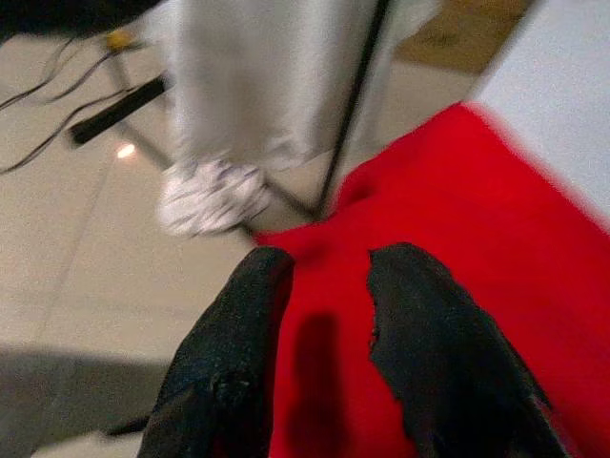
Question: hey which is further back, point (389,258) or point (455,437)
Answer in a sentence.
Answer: Point (389,258) is the more distant one.

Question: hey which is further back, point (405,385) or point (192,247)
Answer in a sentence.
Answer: Point (192,247) is the more distant one.

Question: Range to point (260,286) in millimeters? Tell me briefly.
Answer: Maybe 76 millimeters.

